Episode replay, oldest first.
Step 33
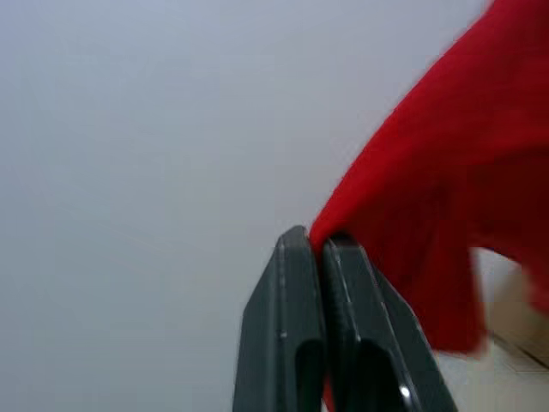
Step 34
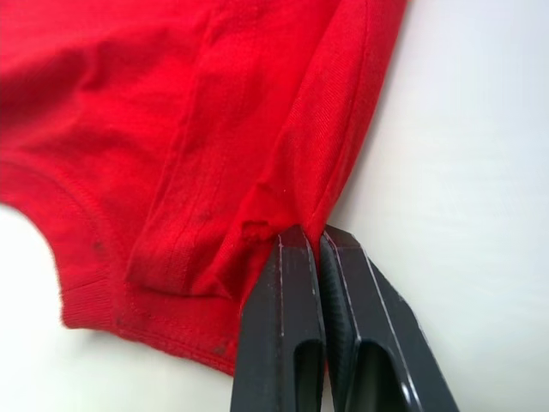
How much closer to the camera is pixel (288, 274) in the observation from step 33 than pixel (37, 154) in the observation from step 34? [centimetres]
8.0

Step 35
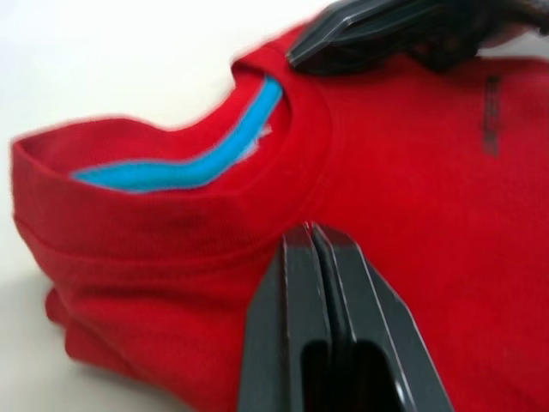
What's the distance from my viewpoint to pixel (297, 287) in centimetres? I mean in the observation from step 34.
6.6

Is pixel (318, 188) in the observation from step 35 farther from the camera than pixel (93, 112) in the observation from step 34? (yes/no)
No.

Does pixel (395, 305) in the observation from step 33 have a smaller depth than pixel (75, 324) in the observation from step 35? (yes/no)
Yes.

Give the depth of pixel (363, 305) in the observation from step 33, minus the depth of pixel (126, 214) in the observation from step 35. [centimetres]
-2.6

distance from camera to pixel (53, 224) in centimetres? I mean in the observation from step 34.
13.5

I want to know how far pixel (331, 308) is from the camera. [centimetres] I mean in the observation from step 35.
6.4

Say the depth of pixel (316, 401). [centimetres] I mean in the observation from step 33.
6.1

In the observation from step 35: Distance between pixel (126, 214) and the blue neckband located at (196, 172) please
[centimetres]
3.4

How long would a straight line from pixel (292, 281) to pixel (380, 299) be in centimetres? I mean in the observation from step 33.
1.8

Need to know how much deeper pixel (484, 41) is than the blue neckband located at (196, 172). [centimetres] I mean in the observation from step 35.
4.4

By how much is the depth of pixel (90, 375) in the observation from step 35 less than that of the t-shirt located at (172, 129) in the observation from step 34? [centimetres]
4.0

